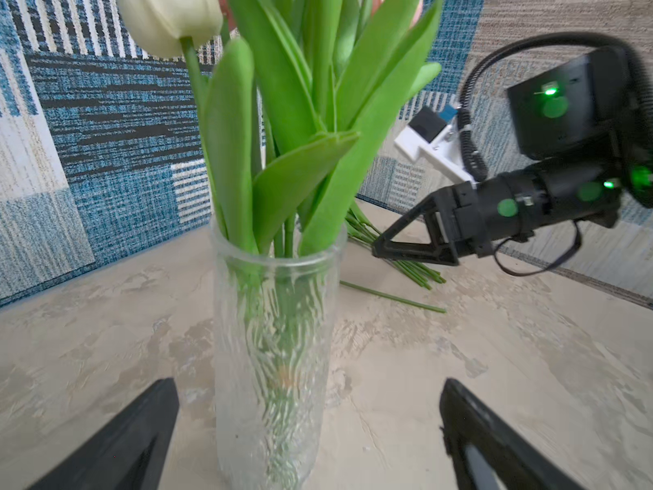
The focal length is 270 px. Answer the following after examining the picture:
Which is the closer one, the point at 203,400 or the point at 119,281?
the point at 203,400

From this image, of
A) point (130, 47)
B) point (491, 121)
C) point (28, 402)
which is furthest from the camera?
point (491, 121)

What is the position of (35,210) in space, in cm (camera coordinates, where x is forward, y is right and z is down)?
(31.7, -36.8, -4.1)

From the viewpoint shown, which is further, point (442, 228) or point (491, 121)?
point (491, 121)

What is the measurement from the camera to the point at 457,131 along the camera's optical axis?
0.282 metres

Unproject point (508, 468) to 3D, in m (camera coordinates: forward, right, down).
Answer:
(0.072, 0.044, 0.051)

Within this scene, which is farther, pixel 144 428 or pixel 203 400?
pixel 203 400

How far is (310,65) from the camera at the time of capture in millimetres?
90

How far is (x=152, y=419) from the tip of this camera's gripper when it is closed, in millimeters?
46

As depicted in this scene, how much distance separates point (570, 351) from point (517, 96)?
315 millimetres

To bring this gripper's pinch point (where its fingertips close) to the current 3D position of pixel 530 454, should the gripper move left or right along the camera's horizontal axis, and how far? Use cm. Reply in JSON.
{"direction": "right", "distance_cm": 5.5}

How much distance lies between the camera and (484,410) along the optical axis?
0.270ft

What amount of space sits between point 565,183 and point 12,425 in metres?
0.503

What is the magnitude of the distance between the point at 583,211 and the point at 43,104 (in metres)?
0.568

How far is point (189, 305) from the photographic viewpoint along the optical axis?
1.127ft

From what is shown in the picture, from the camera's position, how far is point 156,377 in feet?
0.865

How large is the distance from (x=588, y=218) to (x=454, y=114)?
0.482 feet

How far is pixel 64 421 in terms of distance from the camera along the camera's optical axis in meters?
0.221

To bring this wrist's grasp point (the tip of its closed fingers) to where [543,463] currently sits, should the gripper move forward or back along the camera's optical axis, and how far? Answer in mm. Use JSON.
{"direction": "back", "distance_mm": 28}

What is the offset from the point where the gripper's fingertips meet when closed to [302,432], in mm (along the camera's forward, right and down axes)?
(83, -8, 64)

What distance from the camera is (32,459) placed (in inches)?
7.79

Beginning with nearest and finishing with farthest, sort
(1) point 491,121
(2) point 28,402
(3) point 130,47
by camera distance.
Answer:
(2) point 28,402 < (3) point 130,47 < (1) point 491,121

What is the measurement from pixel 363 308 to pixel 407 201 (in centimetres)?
39.7

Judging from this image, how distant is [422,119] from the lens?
0.934 feet

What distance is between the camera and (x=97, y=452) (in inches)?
2.33

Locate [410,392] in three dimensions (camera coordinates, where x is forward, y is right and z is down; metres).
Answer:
(0.296, 0.085, 0.142)

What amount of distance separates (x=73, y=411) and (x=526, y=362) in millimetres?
476
